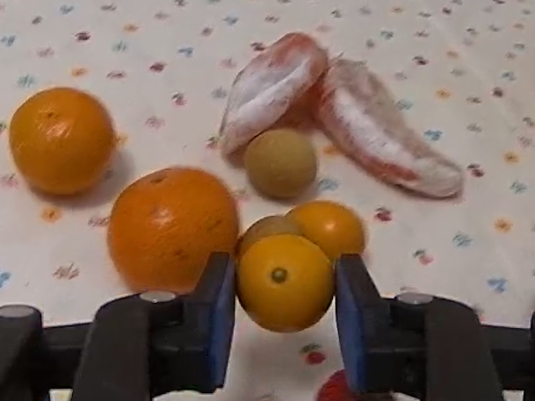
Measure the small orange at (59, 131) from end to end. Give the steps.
Physical span ≈ 3.8 cm
Edges: (49, 89), (75, 193)
Span in the image = √((75 - 49)² + (193 - 89)²) = 107 px
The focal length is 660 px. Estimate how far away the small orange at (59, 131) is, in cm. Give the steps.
Depth = focal length · physical span / span in the image = 660 · 3.8 / 107 = 23.4 cm
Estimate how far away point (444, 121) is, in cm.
31.5
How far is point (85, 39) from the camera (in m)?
0.314
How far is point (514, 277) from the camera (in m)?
0.241
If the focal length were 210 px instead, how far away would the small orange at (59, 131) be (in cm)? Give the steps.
Depth = focal length · physical span / span in the image = 210 · 3.8 / 107 = 7.5 cm
